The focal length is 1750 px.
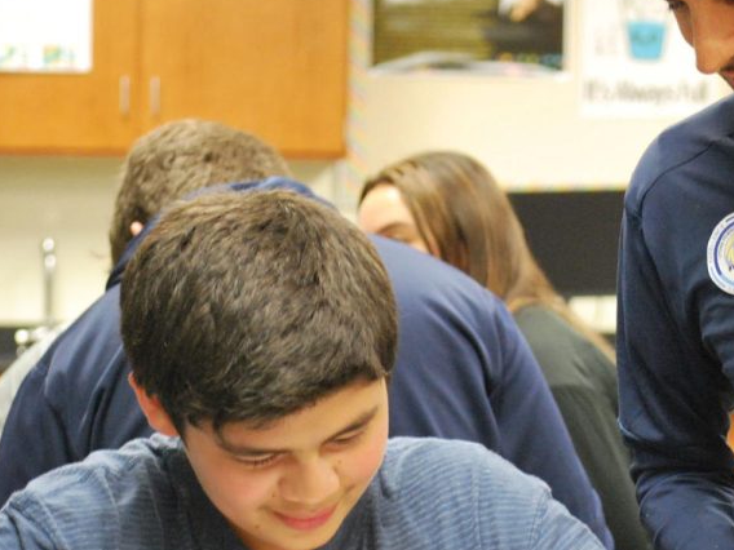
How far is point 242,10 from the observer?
6.37m

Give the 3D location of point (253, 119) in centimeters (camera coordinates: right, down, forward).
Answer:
(-40, -56, 636)

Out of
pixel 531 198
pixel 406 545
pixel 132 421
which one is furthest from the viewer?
pixel 531 198

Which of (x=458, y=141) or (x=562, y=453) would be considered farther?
(x=458, y=141)

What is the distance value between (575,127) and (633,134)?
23 centimetres

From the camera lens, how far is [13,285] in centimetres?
686

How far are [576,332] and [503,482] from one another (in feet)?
5.01

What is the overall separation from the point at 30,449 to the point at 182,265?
0.91 m

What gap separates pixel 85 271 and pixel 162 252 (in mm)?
5547

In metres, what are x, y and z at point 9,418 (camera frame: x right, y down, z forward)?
(-0.45, 0.18, 2.23)

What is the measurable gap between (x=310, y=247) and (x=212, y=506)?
0.24 m

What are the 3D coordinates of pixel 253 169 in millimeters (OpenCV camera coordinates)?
(-158, -147, 2477)

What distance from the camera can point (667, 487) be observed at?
1683mm

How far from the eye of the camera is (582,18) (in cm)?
679

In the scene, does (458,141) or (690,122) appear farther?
(458,141)

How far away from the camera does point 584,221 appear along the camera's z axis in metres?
6.23

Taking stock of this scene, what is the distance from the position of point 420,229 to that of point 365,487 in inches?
71.2

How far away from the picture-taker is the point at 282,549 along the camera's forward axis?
1434 millimetres

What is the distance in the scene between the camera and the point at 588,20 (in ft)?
22.3

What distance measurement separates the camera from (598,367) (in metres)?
2.96

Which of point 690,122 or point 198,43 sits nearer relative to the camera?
point 690,122

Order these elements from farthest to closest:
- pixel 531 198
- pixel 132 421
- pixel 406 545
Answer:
pixel 531 198
pixel 132 421
pixel 406 545

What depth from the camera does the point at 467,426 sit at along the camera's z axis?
2.22 meters
